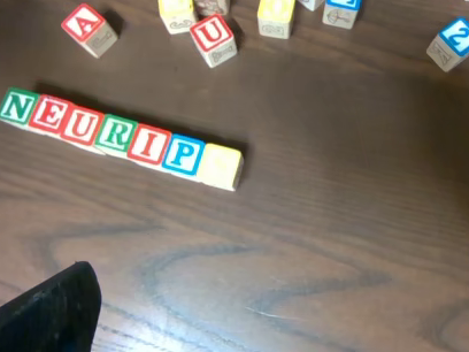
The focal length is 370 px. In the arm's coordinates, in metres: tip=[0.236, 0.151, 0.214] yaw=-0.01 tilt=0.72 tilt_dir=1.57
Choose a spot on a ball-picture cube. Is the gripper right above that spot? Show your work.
Ball-picture cube: at (459, 38)
Going straight down, the gripper lands at: (281, 273)
Error right in the image ≈ 0.155 m
Error up in the image ≈ 0.197 m
Image right, in the arm's axes = (cos(yaw), sin(yaw)) = (cos(-0.01), sin(-0.01)) = (1.000, -0.010)
Image up, in the arm's axes = (-sin(yaw), cos(yaw)) = (0.010, 1.000)
Move = error right * image right + error up * image up = 0.155 * (1.000, -0.010) + 0.197 * (0.010, 1.000) = (0.157, 0.195) m
Target = tip + move = (0.236, 0.151) + (0.157, 0.195) = (0.393, 0.346) m
Length of the move = sqrt(0.157^2 + 0.195^2) = 0.250 m
Lined up (within 0.02 m)? 0.250 >= 0.02, so no
